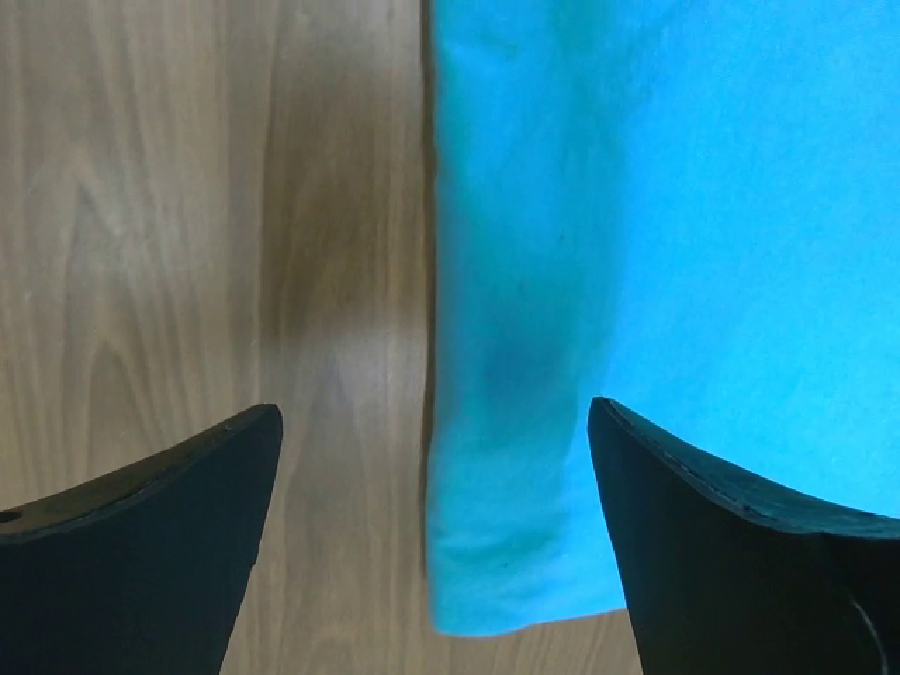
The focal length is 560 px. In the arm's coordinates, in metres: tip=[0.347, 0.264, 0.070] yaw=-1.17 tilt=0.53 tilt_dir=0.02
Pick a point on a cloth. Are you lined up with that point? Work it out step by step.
Cloth: pixel (670, 175)
Spot straight below the gripper: (412, 357)
Error right in the image: about 0.071 m
Error up in the image: about 0.058 m
Image right, in the arm's axes = (cos(yaw), sin(yaw)) = (cos(-1.17), sin(-1.17)) = (0.390, -0.921)
Image up, in the arm's axes = (-sin(yaw), cos(yaw)) = (0.921, 0.390)
Move = error right * image right + error up * image up = 0.071 * (0.390, -0.921) + 0.058 * (0.921, 0.390) = (0.081, -0.043) m
New position = tip + move = (0.347, 0.264) + (0.081, -0.043) = (0.428, 0.221) m
Length of the move = sqrt(0.081^2 + (-0.043)^2) = 0.092 m
Lined up (within 0.02 m)? 0.092 >= 0.02, so no
